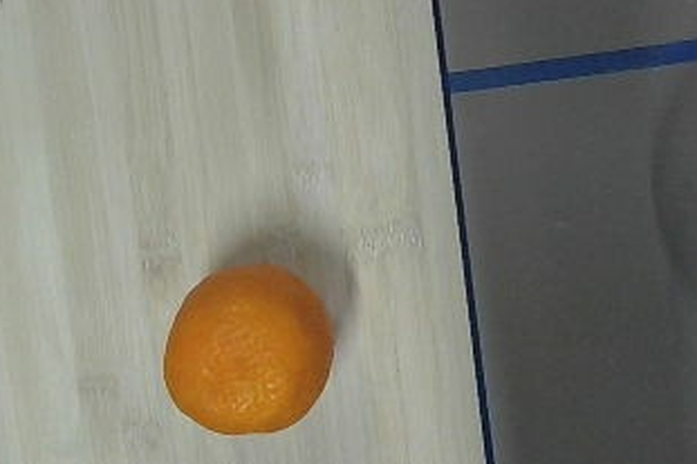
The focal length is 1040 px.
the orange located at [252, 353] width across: 7.0 cm
